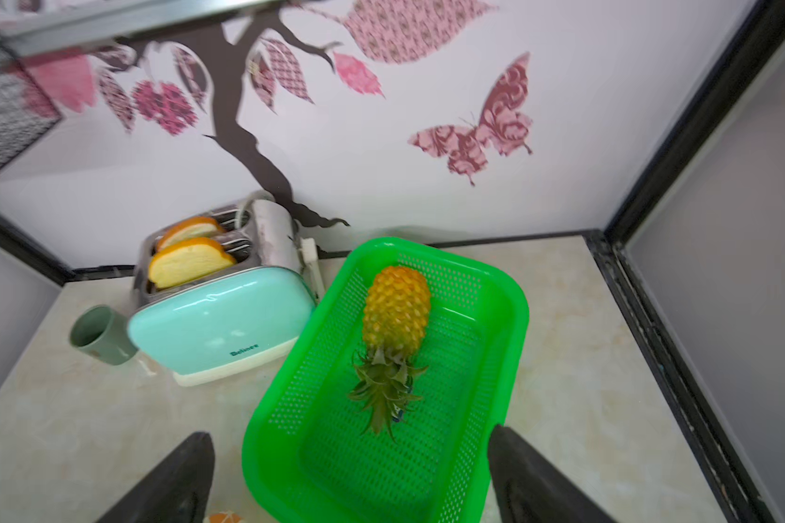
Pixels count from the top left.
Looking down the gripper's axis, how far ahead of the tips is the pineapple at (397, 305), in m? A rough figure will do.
Roughly 0.32 m ahead of the tips.
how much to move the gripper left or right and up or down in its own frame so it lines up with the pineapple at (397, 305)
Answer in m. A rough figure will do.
The gripper should go 0.06 m right and 0.16 m down.
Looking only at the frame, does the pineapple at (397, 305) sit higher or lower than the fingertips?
In the frame, the pineapple at (397, 305) appears higher than the fingertips.
